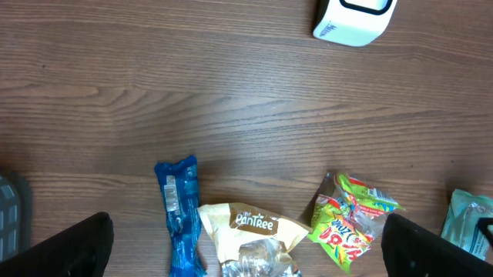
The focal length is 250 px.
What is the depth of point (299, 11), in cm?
37.9
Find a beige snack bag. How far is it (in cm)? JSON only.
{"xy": [254, 235], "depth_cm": 34.5}
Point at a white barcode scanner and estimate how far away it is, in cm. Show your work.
Position in the image: (353, 20)
Edges: (317, 23), (387, 23)
Apparent size = 387 − 317 = 70 px
Actual size ≈ 9.2 cm
Depth = focal length × actual size ÷ apparent size = 250 × 9.2 ÷ 70 = 32.9 cm
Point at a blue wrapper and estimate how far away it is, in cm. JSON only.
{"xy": [177, 174], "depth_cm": 34.8}
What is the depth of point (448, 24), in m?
0.411
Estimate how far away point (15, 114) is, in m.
0.339
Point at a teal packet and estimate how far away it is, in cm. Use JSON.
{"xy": [470, 208], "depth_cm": 38.4}
